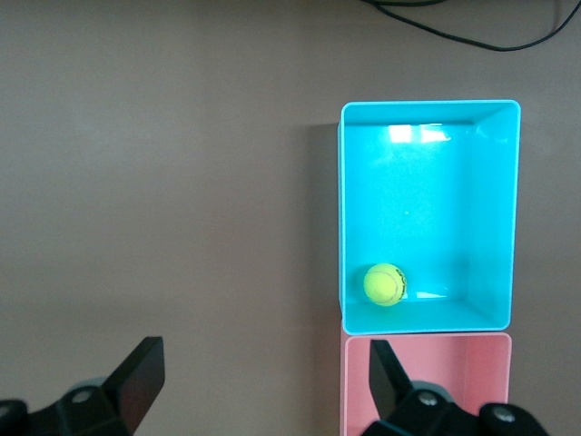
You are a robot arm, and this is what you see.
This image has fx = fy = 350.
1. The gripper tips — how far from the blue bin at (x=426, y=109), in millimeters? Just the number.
445
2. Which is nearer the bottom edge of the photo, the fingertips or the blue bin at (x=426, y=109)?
the fingertips
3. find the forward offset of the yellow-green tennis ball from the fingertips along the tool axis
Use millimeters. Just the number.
364
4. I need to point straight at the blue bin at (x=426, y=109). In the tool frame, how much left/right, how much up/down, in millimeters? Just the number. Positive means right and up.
204, 176
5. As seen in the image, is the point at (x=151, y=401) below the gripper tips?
yes
